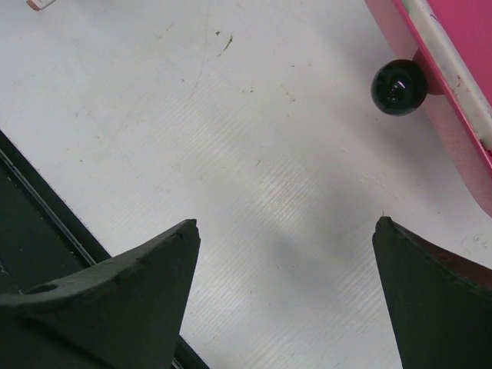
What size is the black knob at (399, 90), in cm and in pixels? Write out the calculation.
Physical size ≈ 2.8 cm
Endpoints: (387, 64), (410, 111)
Size in the image = sqrt((410 - 387)^2 + (111 - 64)^2) = 52 px
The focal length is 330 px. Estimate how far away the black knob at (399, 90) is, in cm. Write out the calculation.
Depth = focal length * physical size / size in the image = 330 * 2.8 / 52 = 17.8 cm
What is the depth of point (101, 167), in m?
0.335
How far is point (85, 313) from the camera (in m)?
0.066
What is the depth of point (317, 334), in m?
0.304
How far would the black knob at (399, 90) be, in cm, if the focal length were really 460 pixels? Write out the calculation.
Depth = focal length * physical size / size in the image = 460 * 2.8 / 52 = 24.8 cm
